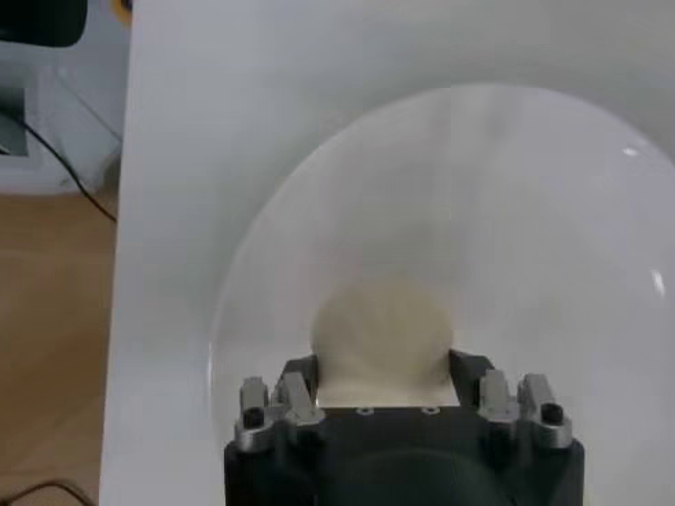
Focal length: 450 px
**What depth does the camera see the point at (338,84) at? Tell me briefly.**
Measured from the camera, the point at (338,84) is 25.5 centimetres away.

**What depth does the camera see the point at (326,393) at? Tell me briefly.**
Measured from the camera, the point at (326,393) is 22.9 centimetres away.

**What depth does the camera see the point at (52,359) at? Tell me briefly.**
Measured from the camera, the point at (52,359) is 98.6 centimetres away.

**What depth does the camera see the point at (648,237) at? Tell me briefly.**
Measured from the camera, the point at (648,237) is 25.8 centimetres away.

